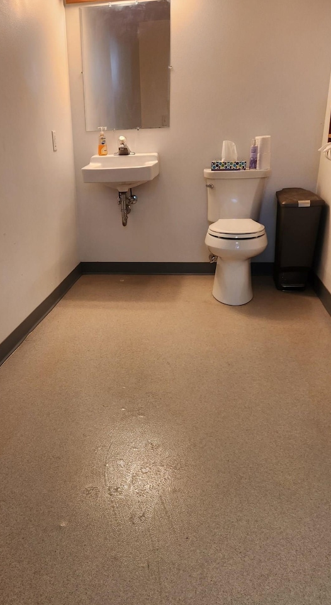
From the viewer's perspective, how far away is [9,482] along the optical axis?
4.68ft

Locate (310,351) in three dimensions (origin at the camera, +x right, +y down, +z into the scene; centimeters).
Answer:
(76, 26, 222)

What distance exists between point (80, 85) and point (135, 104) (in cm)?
42

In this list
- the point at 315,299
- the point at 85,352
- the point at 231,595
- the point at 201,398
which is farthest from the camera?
the point at 315,299

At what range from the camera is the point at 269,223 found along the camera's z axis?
327 cm

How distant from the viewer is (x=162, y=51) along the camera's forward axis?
298 cm

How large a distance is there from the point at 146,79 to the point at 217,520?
2.84 metres

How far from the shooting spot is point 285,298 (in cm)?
294

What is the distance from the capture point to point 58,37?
115 inches

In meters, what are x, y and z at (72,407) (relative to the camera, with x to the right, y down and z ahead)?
(-0.40, 0.45, 1.82)

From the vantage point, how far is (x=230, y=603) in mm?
1023

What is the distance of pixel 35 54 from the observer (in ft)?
8.36

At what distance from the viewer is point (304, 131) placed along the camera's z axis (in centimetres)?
302

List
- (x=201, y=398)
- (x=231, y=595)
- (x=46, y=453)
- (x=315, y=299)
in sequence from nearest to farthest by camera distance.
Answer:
1. (x=231, y=595)
2. (x=46, y=453)
3. (x=201, y=398)
4. (x=315, y=299)

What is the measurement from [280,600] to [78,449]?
84cm

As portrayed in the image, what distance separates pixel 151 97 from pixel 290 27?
3.26 feet

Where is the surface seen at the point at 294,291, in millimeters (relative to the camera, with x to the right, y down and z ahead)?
(925, -76, 3049)

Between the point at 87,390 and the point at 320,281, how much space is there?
5.91 feet

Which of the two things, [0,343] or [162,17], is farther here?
[162,17]

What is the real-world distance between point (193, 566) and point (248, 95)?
9.44 ft

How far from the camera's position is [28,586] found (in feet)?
3.55

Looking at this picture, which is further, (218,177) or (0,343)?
(218,177)
